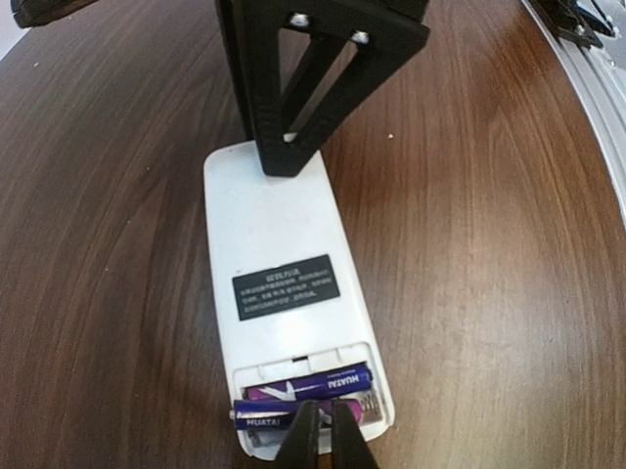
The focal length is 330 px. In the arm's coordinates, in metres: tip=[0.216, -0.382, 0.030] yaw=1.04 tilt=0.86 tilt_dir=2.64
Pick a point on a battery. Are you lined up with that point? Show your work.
Battery: at (335, 383)
Spot straight below the gripper: (325, 415)
Offset right in the image ≈ 0.003 m
Offset up in the image ≈ 0.011 m
Image right, in the arm's axes = (cos(yaw), sin(yaw)) = (cos(1.04), sin(1.04)) = (0.506, 0.862)
Image up, in the arm's axes = (-sin(yaw), cos(yaw)) = (-0.862, 0.506)
Move = offset right × image right + offset up × image up = 0.003 × (0.506, 0.862) + 0.011 × (-0.862, 0.506) = (-0.008, 0.008) m
New position = tip + move = (0.216, -0.382) + (-0.008, 0.008) = (0.208, -0.374) m
Distance to move = √((-0.008)² + 0.008²) = 0.011 m
Lined up (within 0.02 m)? 0.011 < 0.02, so yes
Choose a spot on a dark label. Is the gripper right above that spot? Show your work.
Dark label: at (305, 282)
Spot straight below the gripper: (325, 415)
Offset right in the image ≈ -0.007 m
Offset up in the image ≈ 0.046 m
Image right, in the arm's axes = (cos(yaw), sin(yaw)) = (cos(1.04), sin(1.04)) = (0.506, 0.862)
Image up, in the arm's axes = (-sin(yaw), cos(yaw)) = (-0.862, 0.506)
Move = offset right × image right + offset up × image up = -0.007 × (0.506, 0.862) + 0.046 × (-0.862, 0.506) = (-0.043, 0.017) m
New position = tip + move = (0.216, -0.382) + (-0.043, 0.017) = (0.173, -0.365) m
Distance to move = √((-0.043)² + 0.017²) = 0.046 m
Lined up (within 0.02 m)? 0.046 ≥ 0.02, so no
